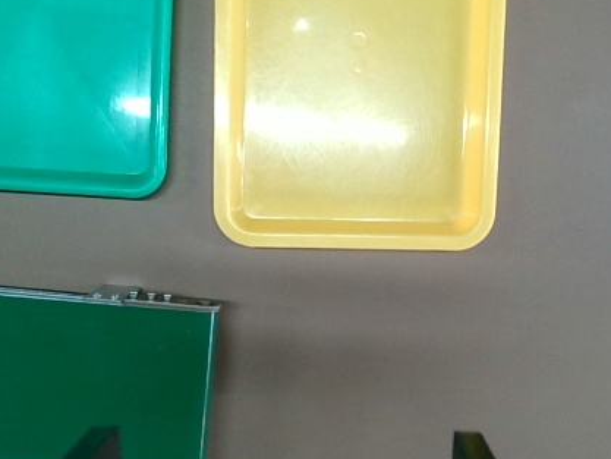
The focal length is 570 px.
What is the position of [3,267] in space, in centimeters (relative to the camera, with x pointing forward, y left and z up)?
(55.3, 28.9, -3.7)

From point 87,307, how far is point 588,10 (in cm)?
54.3

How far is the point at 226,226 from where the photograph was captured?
1.728ft

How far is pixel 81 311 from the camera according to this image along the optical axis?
490 millimetres

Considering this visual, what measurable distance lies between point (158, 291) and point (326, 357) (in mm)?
177

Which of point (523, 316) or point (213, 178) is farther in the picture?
point (523, 316)

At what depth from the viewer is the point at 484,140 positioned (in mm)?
529

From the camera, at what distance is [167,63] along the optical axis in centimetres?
52.2

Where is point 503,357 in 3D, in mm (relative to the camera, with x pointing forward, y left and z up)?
(568, -202, -130)

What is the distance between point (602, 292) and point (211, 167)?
41.3 cm

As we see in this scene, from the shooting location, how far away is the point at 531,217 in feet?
1.83

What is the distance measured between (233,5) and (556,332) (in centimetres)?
44.7

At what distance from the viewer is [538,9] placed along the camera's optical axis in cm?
54.0

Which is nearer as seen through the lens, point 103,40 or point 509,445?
point 103,40

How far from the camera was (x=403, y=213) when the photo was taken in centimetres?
55.6

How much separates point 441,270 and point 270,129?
0.22m

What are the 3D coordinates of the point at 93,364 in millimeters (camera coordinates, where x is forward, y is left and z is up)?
(495, 184, -117)

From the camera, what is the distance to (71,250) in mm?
552

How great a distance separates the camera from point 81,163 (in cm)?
54.5

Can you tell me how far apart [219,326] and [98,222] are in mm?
152
